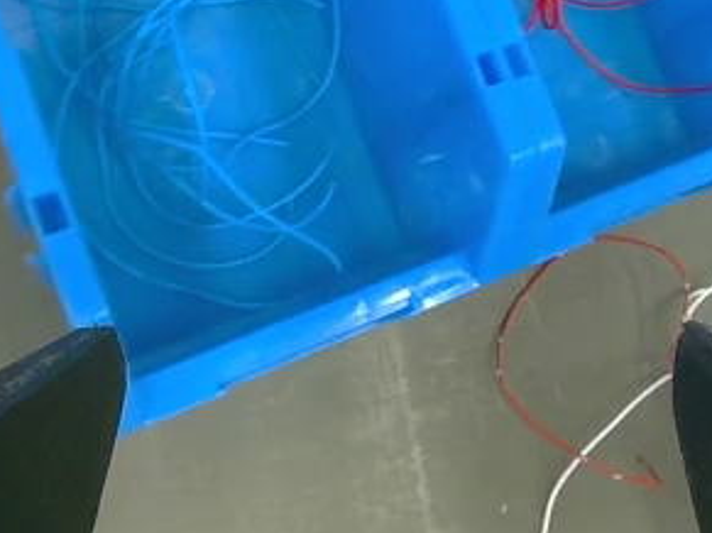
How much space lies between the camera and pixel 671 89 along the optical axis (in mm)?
432

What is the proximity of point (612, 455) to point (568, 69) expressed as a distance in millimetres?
176

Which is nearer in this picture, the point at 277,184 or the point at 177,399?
the point at 177,399

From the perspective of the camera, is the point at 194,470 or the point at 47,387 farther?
the point at 194,470

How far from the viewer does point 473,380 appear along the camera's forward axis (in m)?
0.41

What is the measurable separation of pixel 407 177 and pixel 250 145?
2.58 inches

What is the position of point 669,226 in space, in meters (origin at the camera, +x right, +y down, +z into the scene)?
(0.148, -0.019, 0.445)

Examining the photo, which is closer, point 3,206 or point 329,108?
point 3,206

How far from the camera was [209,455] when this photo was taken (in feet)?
1.23

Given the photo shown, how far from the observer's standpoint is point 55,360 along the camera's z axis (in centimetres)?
12.8

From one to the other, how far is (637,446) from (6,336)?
270 mm

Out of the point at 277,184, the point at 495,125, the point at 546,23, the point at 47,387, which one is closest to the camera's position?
the point at 47,387

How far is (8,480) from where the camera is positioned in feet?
0.36

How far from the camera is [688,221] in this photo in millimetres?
448

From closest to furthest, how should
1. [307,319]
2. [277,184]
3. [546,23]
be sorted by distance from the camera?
[307,319], [277,184], [546,23]

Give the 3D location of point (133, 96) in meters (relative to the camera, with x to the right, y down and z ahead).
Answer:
(-0.088, -0.067, 0.377)

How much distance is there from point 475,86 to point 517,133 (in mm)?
20

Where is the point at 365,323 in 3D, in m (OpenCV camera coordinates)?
(0.004, 0.020, 0.342)

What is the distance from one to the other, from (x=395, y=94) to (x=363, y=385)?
4.71 inches

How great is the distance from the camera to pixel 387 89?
365 millimetres

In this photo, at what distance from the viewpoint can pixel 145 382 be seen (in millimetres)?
317

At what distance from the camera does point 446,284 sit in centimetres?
34.9

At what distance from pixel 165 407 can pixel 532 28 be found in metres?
0.24
